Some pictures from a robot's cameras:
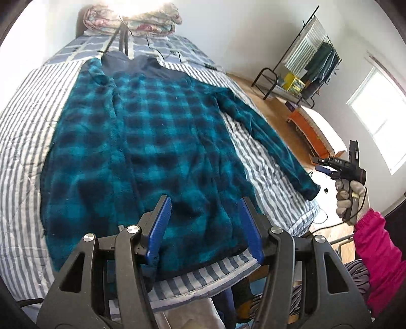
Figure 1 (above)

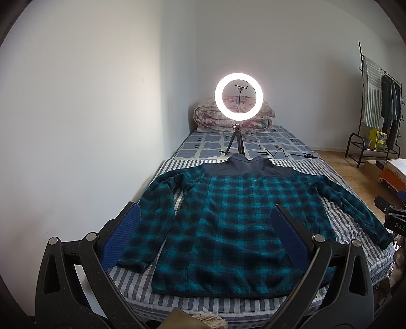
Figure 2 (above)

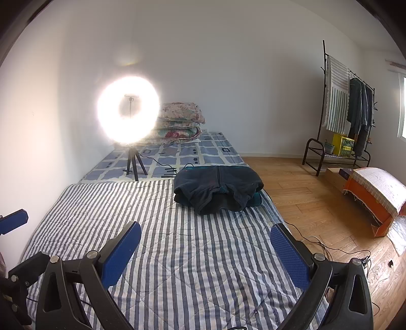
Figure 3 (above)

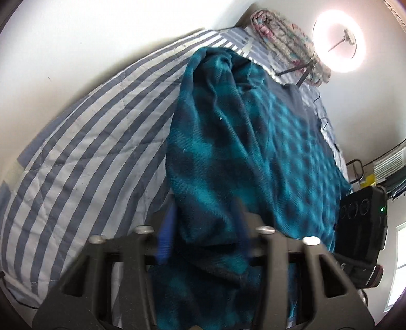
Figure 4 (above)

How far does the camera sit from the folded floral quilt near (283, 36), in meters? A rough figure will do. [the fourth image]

It's about 0.79 m away.

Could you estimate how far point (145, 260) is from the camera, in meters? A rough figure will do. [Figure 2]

The depth is 0.33 m.

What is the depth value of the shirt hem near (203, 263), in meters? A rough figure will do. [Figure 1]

Roughly 0.20 m from the viewpoint.

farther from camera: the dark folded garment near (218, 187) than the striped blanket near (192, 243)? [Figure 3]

yep

